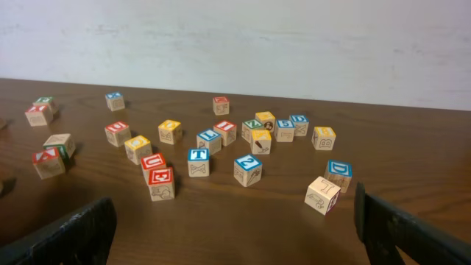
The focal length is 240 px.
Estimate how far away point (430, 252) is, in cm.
6.3
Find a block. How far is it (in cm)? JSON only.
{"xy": [322, 190], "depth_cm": 29.8}
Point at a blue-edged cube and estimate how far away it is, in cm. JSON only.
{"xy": [337, 175], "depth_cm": 32.3}
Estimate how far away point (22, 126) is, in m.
0.461
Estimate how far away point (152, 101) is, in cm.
56.9
